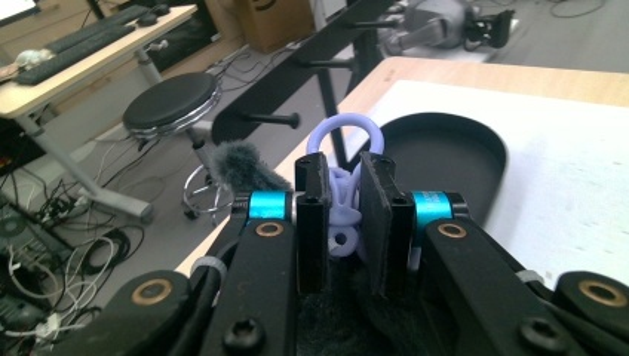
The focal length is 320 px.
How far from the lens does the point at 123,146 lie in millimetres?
2032

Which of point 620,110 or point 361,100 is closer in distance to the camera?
point 620,110

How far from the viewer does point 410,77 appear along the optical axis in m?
0.566

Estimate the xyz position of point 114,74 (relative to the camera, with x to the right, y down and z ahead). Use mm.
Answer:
(-1239, -640, 1994)

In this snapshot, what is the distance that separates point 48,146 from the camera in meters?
1.408

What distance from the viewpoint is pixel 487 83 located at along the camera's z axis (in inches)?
19.67

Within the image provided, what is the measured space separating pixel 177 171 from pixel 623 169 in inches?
67.51

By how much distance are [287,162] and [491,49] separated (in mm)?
1668

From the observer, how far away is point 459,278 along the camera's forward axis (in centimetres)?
5.9

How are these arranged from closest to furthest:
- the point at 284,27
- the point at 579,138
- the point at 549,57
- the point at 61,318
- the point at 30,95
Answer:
the point at 579,138 → the point at 30,95 → the point at 61,318 → the point at 549,57 → the point at 284,27

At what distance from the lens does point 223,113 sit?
17.9 centimetres

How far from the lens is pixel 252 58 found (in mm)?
2532

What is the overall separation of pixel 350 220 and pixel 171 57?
2.674m

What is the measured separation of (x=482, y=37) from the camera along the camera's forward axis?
1.628 m

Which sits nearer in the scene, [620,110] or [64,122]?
[620,110]

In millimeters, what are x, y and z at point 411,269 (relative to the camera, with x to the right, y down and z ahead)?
(26, 24, 84)

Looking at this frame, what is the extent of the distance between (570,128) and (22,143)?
2.484 meters

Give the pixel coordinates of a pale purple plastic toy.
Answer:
[346,189]
